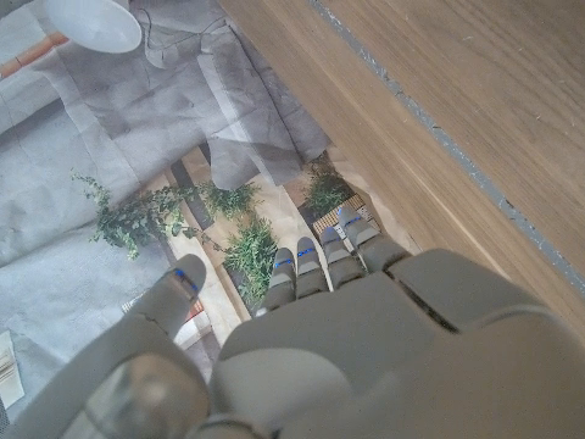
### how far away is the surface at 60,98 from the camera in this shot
67.5 cm.

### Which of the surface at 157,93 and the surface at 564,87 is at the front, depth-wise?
The surface at 564,87.

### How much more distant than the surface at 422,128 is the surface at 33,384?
19.6 cm.

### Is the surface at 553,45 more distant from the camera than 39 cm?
Nope.

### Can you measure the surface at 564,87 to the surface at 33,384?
86.1 cm.

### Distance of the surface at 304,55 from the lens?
48.9 cm.

